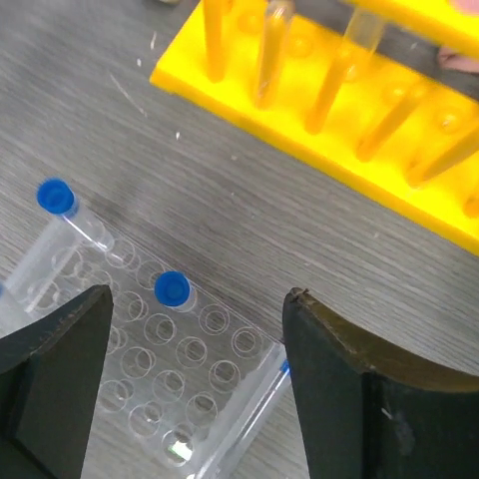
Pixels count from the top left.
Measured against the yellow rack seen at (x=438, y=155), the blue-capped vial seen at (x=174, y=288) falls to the left in the image.
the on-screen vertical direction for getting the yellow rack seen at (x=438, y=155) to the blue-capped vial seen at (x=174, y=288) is down
